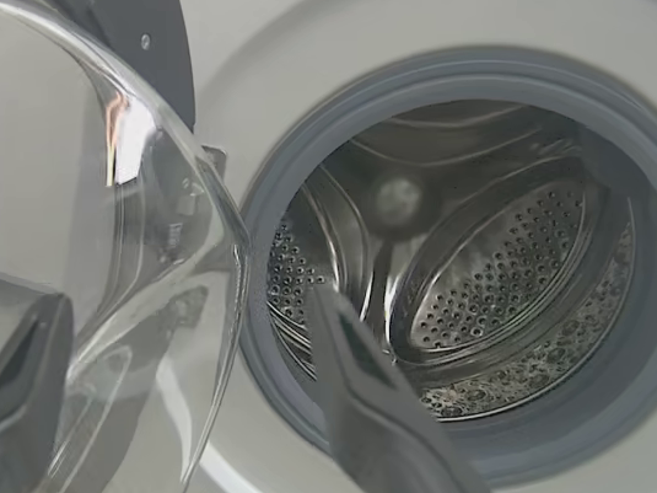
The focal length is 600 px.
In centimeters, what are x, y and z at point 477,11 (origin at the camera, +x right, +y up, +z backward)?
(8.4, 13.6, -36.9)

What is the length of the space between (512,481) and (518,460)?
1.9 cm

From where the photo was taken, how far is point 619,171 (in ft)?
1.370

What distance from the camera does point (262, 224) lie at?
409mm

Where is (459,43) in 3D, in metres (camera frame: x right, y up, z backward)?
(0.075, 0.119, -0.375)

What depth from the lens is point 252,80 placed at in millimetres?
378

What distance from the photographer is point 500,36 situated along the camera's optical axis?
1.227 feet

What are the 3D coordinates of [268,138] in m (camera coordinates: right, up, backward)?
(-0.038, 0.070, -0.393)

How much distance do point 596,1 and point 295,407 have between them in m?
0.320

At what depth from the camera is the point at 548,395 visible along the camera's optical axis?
0.488 meters

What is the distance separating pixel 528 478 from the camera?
1.590ft

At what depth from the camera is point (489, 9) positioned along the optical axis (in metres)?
0.368

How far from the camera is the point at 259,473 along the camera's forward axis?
48.6 centimetres

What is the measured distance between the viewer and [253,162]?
398 mm
